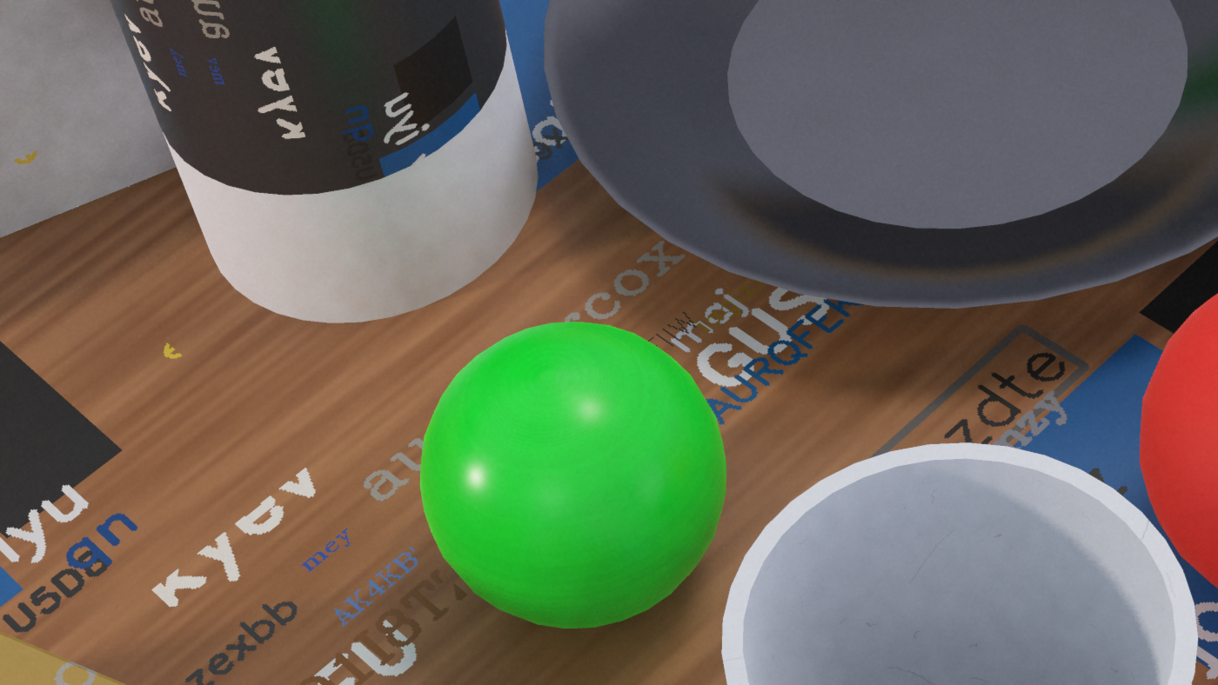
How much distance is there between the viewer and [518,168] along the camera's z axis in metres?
0.530

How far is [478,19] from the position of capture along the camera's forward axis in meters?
0.496

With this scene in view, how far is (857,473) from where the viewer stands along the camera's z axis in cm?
36.7

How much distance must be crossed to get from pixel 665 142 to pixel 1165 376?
5.58 inches

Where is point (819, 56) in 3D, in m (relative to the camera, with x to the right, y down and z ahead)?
(0.048, -0.065, 0.554)

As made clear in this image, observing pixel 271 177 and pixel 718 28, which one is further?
pixel 718 28

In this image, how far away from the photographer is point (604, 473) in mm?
427

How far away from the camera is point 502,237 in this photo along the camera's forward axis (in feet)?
1.743

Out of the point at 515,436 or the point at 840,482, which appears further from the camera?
the point at 515,436

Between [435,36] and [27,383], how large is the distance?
124 millimetres

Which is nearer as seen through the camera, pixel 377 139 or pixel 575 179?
pixel 377 139

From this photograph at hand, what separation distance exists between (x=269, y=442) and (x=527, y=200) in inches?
3.14

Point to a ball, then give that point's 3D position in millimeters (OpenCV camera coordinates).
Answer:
(573, 475), at (-6, 23, 427)

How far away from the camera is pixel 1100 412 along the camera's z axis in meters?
0.482

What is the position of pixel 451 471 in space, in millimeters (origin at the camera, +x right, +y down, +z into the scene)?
(-28, 23, 437)

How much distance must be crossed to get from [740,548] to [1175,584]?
0.139m

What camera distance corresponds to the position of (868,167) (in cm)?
52.9

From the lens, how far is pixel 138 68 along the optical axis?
0.498 metres
